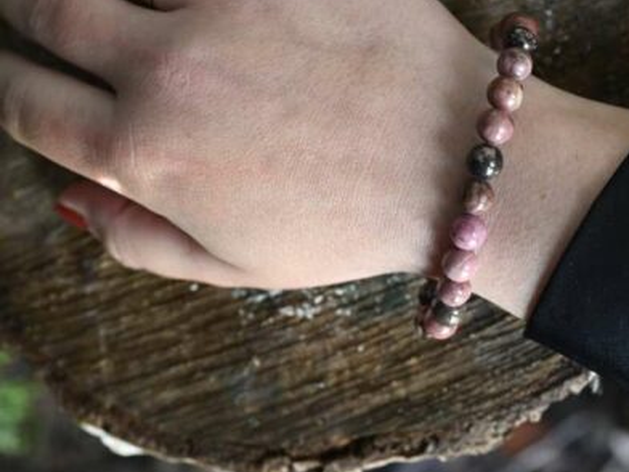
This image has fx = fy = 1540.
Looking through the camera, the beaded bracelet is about 34.3 cm away.
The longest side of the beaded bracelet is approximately 7.5 cm.
